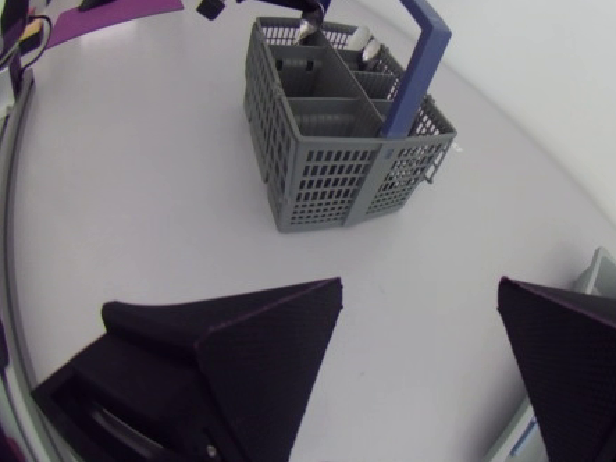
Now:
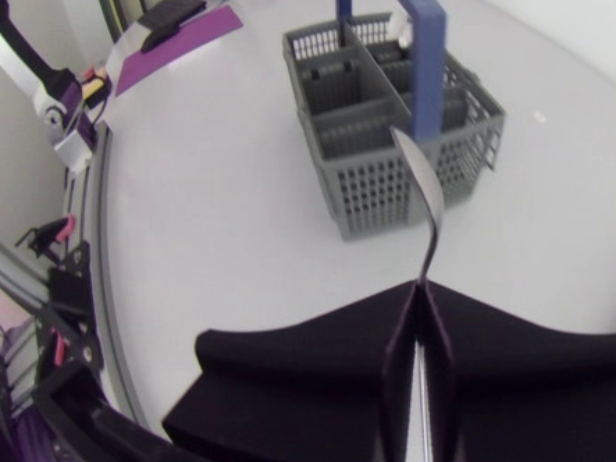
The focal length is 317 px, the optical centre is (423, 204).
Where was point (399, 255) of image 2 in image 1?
[332, 254]
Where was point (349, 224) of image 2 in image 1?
[293, 214]
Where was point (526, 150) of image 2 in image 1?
[445, 174]
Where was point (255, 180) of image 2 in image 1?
[187, 160]
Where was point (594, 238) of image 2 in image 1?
[506, 255]
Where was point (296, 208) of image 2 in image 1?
[231, 195]
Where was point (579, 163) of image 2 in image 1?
[490, 191]
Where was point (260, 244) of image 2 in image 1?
[190, 228]
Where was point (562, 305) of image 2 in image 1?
[485, 309]
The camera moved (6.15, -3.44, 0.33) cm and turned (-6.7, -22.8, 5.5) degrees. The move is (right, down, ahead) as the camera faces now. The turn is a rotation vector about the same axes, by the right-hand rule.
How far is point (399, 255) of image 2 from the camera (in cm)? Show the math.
In image 1: (332, 254)
Lens distortion: small
With the camera's turn undone = (332, 254) rotated by (6.7, 22.8, -5.5) degrees = (464, 217)
Parallax in x = 464 − 399 = 65 px
Pixels from centre = 464 − 423 = 41 px
Depth = (focal length × move right − pixels from centre × move ahead) ÷ parallax = (317 × 6.15 − 41 × 0.33) ÷ 65 = (1949.55 − 13.53) ÷ 65 = 1936.02 ÷ 65 = 29.8 cm
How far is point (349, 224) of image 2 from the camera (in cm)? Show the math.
In image 1: (293, 214)
Lens distortion: too large to triangulate
Depth ≈ 27.1 cm
